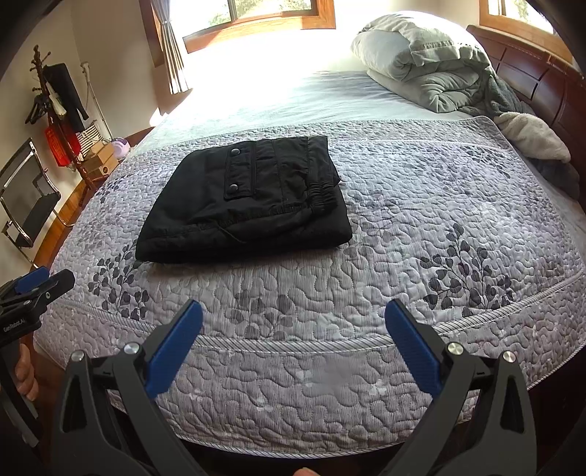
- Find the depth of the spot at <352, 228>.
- 0.358m
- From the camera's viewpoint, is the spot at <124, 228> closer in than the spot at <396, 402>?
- no
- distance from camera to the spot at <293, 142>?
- 0.377m
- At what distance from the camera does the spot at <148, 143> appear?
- 0.759m
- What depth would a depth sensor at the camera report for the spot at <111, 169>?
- 1.698m
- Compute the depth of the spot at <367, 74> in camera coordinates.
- 1.018m
